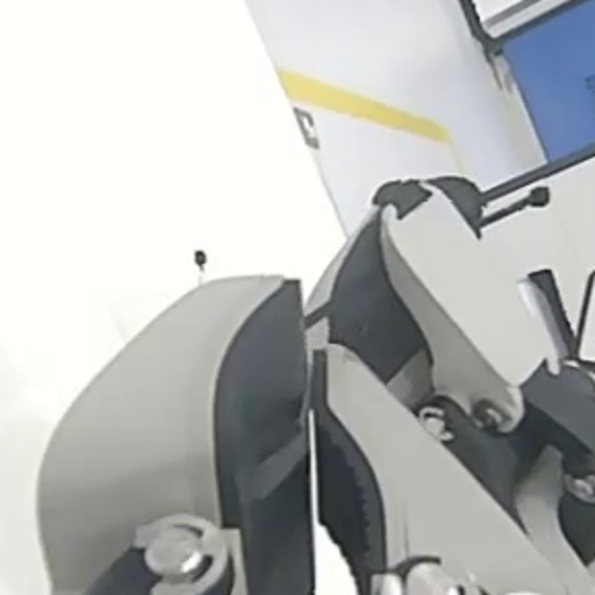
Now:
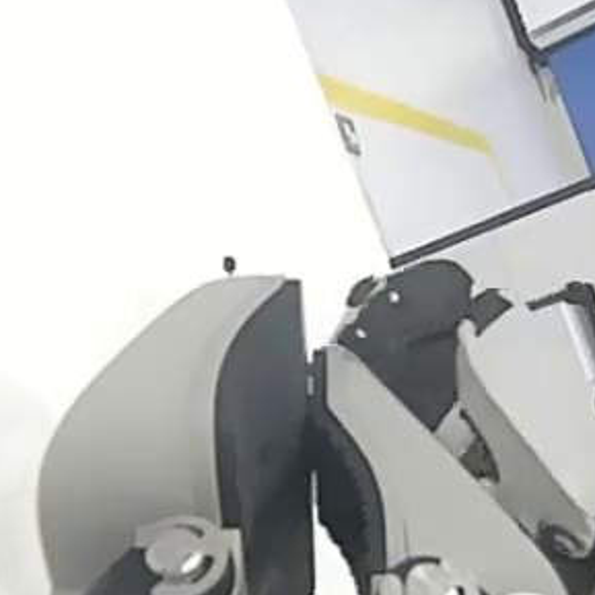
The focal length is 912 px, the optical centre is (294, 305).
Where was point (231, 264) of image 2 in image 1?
[203, 257]
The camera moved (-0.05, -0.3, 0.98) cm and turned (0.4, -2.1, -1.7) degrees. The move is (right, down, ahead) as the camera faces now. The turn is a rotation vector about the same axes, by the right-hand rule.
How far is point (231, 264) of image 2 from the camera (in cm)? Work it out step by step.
Match in image 1: (203, 257)
Lens distortion: small
With the camera's turn undone = (203, 257) rotated by (-0.4, 2.1, 1.7) degrees = (238, 261)
Shift in x = 238 - 231 = 7 px, too small to triangulate
Depth by eye ~ 42.9 cm
